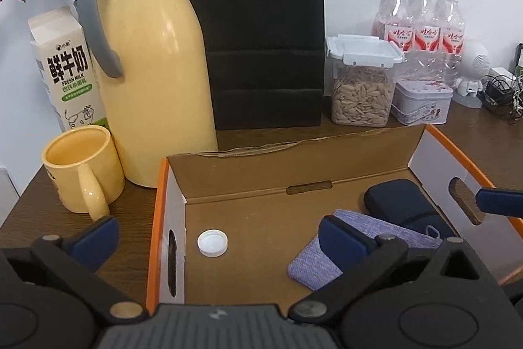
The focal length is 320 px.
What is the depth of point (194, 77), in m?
0.363
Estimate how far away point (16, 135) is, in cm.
69.6
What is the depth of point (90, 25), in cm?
25.8
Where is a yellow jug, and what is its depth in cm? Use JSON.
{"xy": [138, 20], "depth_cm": 29.8}
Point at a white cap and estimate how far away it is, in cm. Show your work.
Location: (213, 242)
Opposite edges: (197, 243), (227, 243)
Apparent size = 227 - 197 = 30 px
Physical size ≈ 3.0 cm
Depth = focal length * physical size / apparent size = 320 * 3.0 / 30 = 32.0 cm
